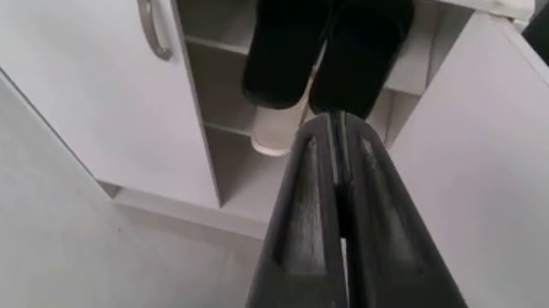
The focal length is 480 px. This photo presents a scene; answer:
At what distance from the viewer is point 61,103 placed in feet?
2.441

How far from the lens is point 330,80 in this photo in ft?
1.887

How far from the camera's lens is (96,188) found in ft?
3.645

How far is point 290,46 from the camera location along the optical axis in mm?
571

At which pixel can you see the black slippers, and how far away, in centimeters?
[357,52], 57.0 centimeters

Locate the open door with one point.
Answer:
(536, 214)
